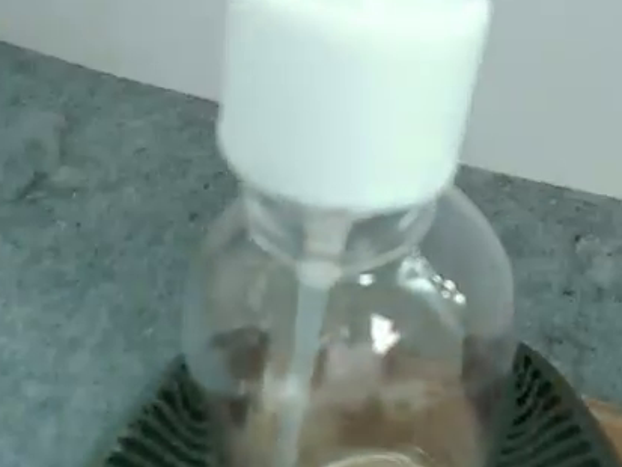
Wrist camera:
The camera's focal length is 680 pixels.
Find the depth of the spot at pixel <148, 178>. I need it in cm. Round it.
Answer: Around 28 centimetres.
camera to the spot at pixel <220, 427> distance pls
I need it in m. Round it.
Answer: The camera is 0.10 metres from the spot at pixel <220, 427>.
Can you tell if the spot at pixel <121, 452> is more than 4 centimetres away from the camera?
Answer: Yes
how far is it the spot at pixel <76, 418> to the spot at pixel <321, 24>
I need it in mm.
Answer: They're about 167 millimetres apart.
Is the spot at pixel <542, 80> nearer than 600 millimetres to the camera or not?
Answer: Yes
